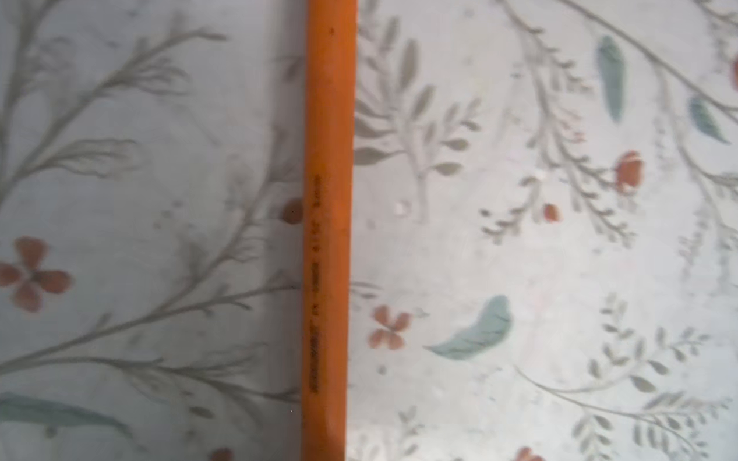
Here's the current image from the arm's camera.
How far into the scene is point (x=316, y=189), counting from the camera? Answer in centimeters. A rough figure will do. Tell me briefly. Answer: The estimated depth of point (x=316, y=189) from the camera is 8cm.
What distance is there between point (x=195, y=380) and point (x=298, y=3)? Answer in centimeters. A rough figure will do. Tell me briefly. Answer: The straight-line distance between point (x=195, y=380) and point (x=298, y=3) is 8cm.
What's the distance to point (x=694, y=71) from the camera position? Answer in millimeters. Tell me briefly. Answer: From the lens, point (x=694, y=71) is about 140mm away.
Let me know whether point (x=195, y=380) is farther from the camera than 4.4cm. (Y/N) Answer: Y
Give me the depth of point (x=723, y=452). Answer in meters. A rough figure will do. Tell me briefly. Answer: Looking through the camera, point (x=723, y=452) is about 0.16m away.
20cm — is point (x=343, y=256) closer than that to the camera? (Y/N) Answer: Y
